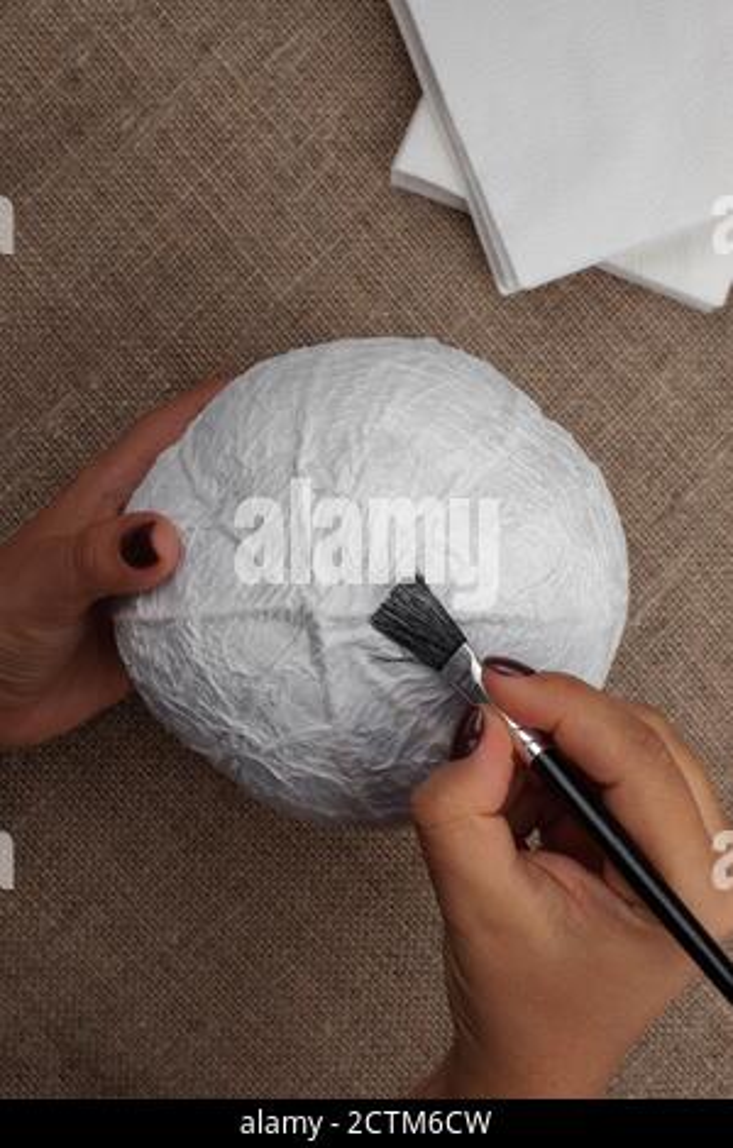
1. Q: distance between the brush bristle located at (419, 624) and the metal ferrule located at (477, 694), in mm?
32 mm
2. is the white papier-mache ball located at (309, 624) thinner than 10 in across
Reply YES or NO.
YES
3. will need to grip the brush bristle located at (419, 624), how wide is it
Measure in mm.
17 mm
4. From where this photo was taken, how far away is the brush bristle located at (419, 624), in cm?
59.2 cm
